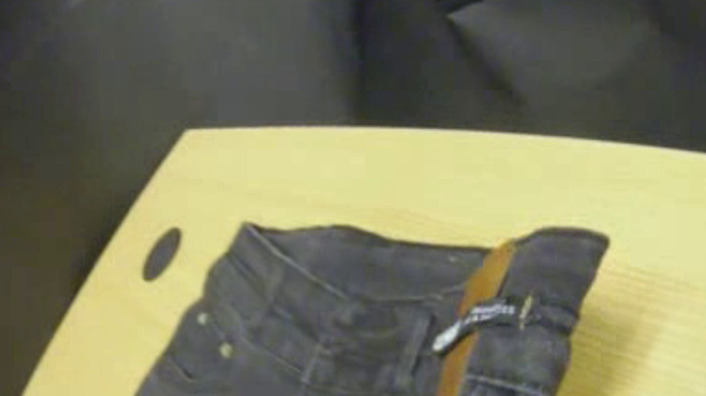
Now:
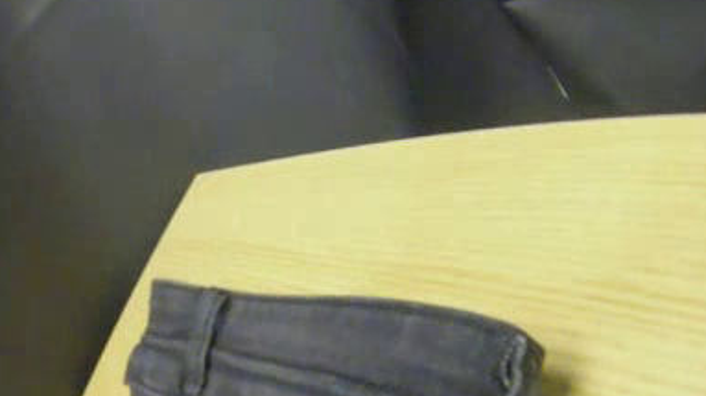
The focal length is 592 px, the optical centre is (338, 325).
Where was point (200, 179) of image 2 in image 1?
[188, 133]
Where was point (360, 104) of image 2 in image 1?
[317, 91]
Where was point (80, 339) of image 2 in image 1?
[82, 243]
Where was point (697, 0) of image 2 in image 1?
[611, 26]
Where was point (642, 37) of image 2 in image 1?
[561, 52]
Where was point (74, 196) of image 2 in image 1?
[94, 143]
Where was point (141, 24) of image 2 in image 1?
[159, 15]
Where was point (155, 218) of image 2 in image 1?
[151, 158]
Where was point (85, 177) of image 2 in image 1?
[104, 129]
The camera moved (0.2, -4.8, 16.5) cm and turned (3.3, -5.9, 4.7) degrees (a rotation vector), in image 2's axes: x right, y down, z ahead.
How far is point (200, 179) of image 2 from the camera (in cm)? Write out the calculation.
Match in image 1: (188, 133)
Lens distortion: too large to triangulate
Depth by eye ≈ 50.1 cm
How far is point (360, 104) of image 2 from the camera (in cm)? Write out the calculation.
Match in image 1: (317, 91)
Lens distortion: too large to triangulate
Depth by eye ≈ 53.5 cm
